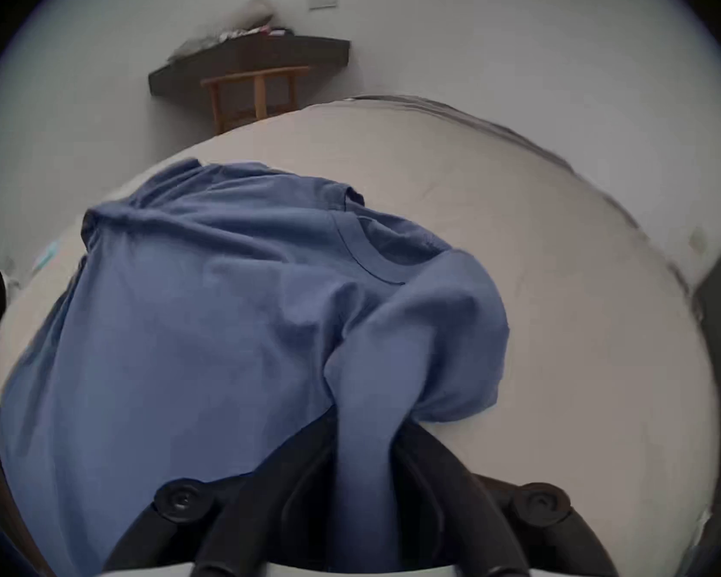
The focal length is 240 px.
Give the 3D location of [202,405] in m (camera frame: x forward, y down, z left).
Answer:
(0.101, 0.060, 0.083)

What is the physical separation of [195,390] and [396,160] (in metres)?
0.359

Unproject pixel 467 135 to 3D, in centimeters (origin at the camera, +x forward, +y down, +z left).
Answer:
(53.0, -41.0, -28.2)

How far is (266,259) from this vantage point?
153 millimetres

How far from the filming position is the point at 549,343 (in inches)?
6.51

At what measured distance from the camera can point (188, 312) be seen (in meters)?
0.126

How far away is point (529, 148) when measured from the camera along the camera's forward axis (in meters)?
0.659

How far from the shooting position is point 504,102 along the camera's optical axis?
700 millimetres

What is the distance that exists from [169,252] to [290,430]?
154mm

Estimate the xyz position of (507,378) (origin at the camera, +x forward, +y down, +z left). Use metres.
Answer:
(0.144, 0.063, -0.103)

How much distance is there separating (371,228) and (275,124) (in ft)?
1.375

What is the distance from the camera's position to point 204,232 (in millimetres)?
152

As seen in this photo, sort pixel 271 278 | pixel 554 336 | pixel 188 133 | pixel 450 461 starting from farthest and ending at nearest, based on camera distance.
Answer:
pixel 188 133
pixel 554 336
pixel 271 278
pixel 450 461

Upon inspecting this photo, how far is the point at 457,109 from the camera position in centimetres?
81.7

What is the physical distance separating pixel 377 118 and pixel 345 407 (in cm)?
60.0

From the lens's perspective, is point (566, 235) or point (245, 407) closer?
point (245, 407)

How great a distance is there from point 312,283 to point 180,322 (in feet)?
0.282

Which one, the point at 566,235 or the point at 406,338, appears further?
the point at 566,235

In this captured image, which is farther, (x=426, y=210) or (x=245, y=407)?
(x=426, y=210)

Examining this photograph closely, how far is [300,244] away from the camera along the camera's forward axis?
0.535ft

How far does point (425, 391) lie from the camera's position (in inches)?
4.05

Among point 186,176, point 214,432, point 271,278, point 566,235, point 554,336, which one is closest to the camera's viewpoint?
point 214,432

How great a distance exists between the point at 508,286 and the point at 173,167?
39.9 cm
